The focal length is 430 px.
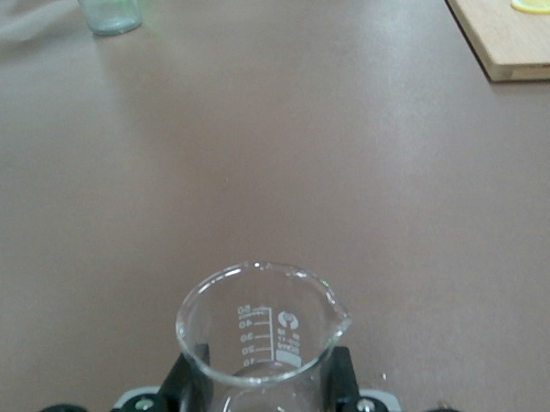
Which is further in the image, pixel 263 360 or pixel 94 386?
pixel 94 386

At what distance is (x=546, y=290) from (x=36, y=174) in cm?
35.3

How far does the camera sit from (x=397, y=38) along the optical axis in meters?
0.46

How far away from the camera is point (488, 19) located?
433mm

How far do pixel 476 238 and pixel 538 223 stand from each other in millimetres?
39

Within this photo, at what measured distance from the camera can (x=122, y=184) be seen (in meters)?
0.32

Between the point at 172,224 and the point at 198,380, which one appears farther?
the point at 172,224

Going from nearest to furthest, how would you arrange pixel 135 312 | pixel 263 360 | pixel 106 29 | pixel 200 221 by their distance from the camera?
pixel 263 360 < pixel 135 312 < pixel 200 221 < pixel 106 29

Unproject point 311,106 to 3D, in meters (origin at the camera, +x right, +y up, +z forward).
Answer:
(0.032, 0.086, 0.370)

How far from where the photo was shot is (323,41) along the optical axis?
1.572ft

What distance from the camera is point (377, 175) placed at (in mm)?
287

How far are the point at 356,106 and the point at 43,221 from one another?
0.832 feet

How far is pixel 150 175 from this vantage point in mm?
319

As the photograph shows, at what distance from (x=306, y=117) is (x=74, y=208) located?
190 millimetres

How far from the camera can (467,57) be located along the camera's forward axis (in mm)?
409

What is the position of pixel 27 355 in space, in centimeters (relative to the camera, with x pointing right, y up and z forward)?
(-12.2, -7.4, 21.3)

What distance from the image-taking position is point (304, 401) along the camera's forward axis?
143 millimetres
